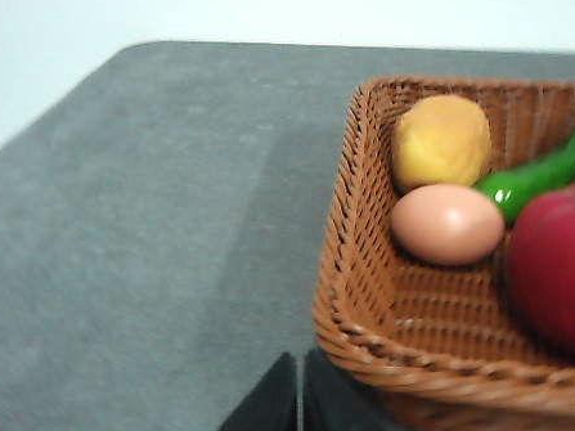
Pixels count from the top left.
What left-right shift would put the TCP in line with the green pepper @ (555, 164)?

Right 15.7 centimeters.

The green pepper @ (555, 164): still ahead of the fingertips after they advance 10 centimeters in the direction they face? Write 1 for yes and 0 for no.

1

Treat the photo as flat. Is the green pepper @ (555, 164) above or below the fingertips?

Above.

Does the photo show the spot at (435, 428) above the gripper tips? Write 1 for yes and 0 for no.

0.

